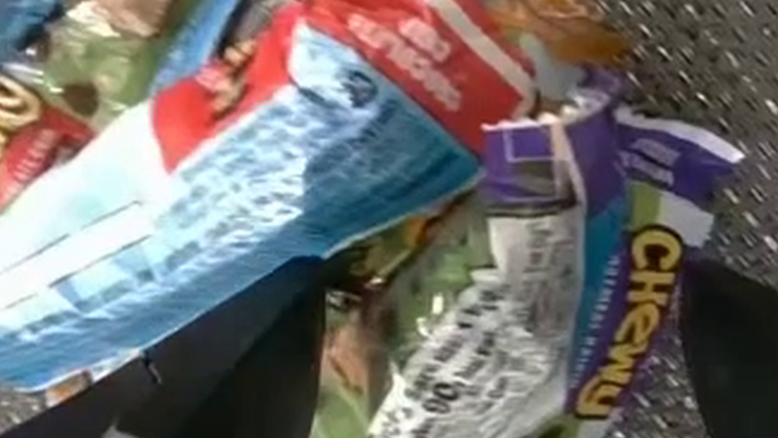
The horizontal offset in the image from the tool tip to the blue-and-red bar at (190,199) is 0.044 m to the left.
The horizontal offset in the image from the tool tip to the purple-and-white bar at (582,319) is 0.009 m to the right.
